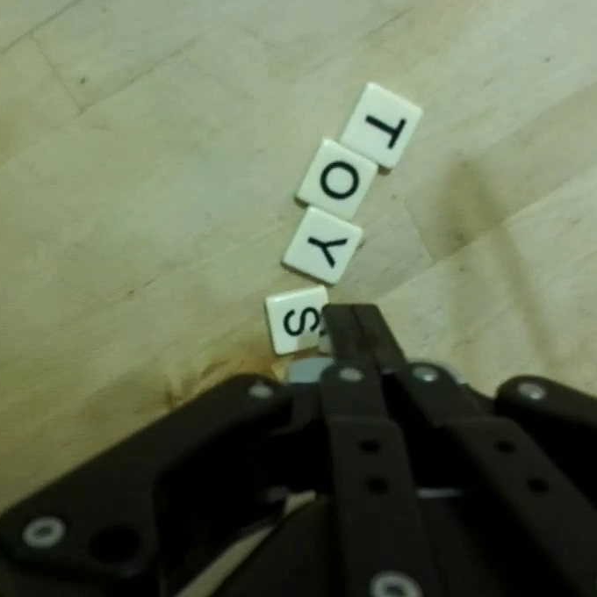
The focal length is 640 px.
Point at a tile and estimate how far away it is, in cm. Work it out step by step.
Location: (384, 121)
Edges: (366, 155), (397, 95)
Apparent span = sqrt((397 - 366)^2 + (155 - 95)^2) = 68 px
True span: about 1.8 cm
Depth = focal length * true span / apparent span = 640 * 1.8 / 68 = 16.9 cm
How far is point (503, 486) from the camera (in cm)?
8.8
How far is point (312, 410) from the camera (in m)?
0.124
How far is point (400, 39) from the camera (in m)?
0.179
